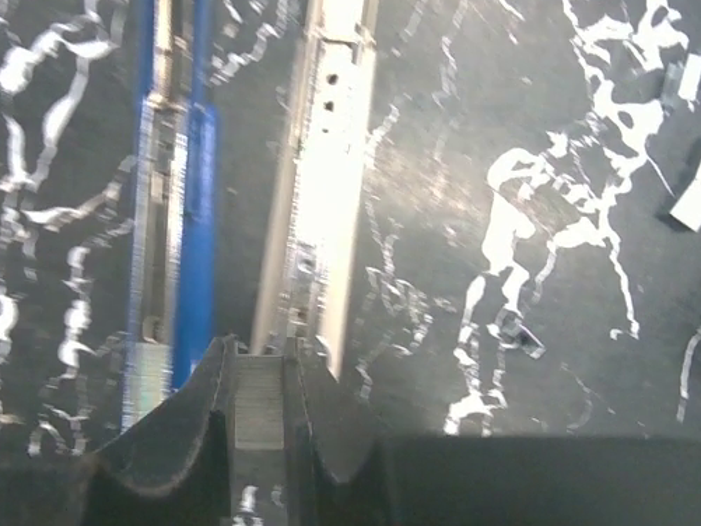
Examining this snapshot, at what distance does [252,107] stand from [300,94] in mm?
21

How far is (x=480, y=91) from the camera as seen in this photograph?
0.26 meters

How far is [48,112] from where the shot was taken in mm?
248

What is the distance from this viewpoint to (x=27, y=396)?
0.825ft

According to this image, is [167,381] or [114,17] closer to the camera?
[167,381]

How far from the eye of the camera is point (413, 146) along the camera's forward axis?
25.8 cm

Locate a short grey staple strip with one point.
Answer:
[259,403]

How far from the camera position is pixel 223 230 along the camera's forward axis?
10.03 inches

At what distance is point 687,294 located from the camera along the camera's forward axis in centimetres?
26.6

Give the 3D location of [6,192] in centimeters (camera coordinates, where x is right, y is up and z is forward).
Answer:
(-15.1, 3.1, 24.8)

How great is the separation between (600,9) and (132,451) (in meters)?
0.26

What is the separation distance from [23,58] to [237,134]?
10.0 centimetres

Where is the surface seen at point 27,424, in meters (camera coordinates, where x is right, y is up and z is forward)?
(-0.143, -0.072, 0.252)

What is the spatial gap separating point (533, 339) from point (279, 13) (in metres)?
0.17

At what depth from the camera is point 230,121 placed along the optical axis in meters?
0.25

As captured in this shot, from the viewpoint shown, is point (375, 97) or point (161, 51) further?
point (375, 97)

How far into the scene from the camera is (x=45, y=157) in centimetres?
24.9
